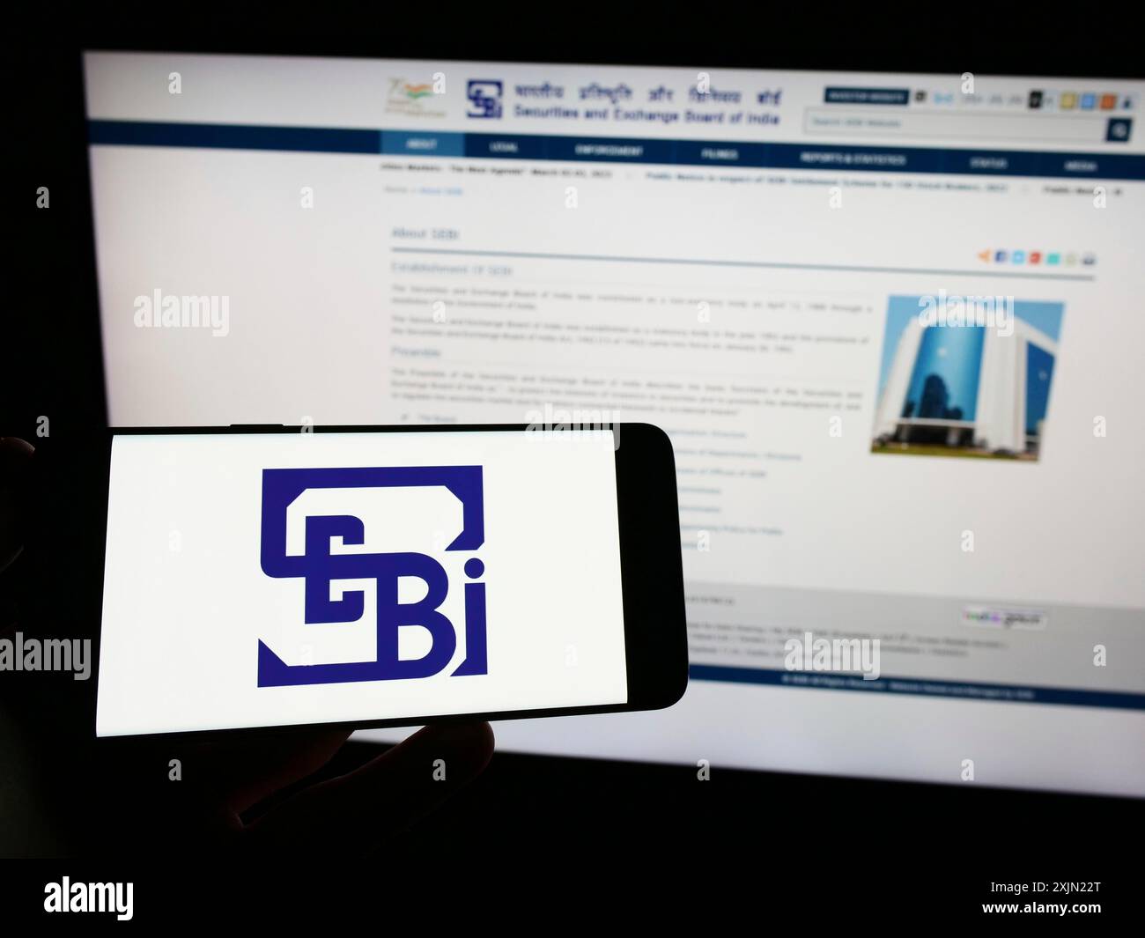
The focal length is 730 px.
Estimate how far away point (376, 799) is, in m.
0.190
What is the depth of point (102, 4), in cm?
24.0
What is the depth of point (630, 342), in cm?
25.6
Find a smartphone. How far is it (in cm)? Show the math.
Position in the image: (385, 575)
Edge pixels: (106, 584), (678, 566)
Size in pixels = sqrt((678 - 106)^2 + (584 - 566)^2) = 572 px
Real size ≈ 15.0 cm
Distance = focal length * real size / size in pixels = 730 * 15.0 / 572 = 19.1 cm
